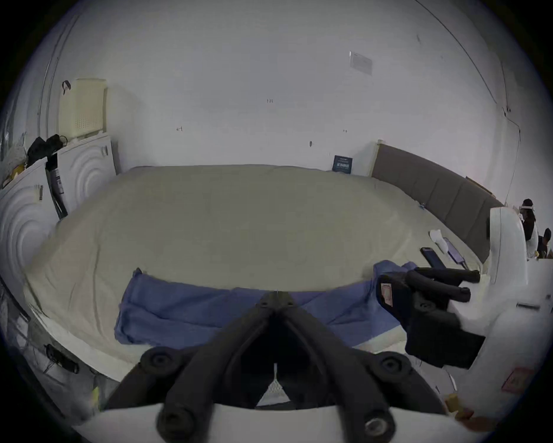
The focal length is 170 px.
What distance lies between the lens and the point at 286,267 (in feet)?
1.182

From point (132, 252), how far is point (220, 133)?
998mm

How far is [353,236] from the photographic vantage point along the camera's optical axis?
48.8 centimetres

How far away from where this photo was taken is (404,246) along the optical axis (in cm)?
46.5

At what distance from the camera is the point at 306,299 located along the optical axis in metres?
0.280

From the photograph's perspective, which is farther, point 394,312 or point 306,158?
point 306,158

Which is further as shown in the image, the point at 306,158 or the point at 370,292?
the point at 306,158

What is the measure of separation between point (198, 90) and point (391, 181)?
1513 mm

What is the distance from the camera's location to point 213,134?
103.1 cm

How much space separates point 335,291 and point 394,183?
109.4 cm

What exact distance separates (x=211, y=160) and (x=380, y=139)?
1.434 meters

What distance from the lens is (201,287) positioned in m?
0.281

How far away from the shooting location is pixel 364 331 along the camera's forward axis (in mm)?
226

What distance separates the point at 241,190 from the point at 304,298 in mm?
532

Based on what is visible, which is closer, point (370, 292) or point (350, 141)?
point (370, 292)

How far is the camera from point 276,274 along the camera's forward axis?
13.40 inches

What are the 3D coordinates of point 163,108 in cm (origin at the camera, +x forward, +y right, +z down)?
(84.8, -81.6, -81.5)

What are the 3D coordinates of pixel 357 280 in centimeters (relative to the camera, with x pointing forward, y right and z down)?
(34.2, 18.6, 13.6)

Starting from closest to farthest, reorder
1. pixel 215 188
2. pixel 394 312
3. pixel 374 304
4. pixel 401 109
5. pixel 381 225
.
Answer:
pixel 394 312, pixel 374 304, pixel 381 225, pixel 215 188, pixel 401 109

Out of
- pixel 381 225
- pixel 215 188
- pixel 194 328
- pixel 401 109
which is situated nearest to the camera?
pixel 194 328

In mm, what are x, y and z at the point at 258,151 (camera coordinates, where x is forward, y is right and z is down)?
(1149, -132, -506)

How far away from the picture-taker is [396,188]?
0.940 meters

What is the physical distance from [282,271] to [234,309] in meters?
0.136
